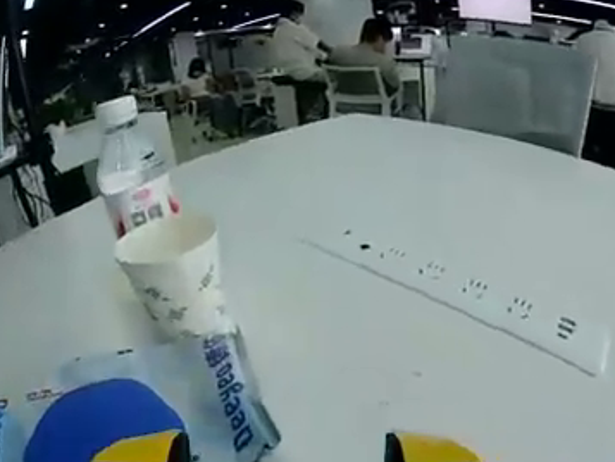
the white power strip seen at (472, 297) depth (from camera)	28.1 cm
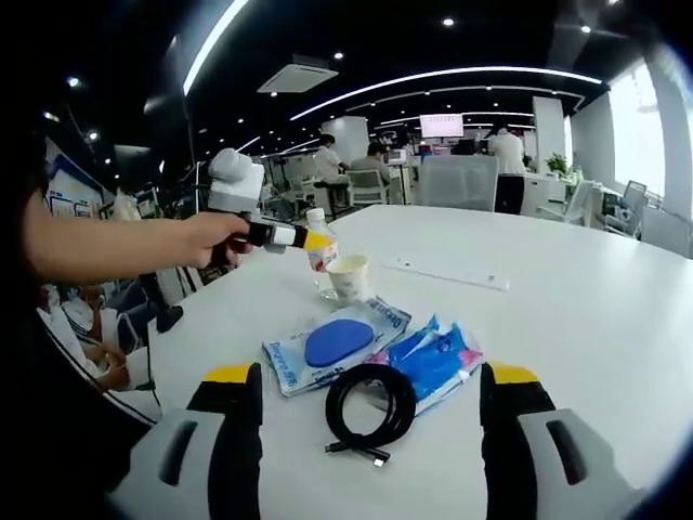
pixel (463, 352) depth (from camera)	27.5 cm
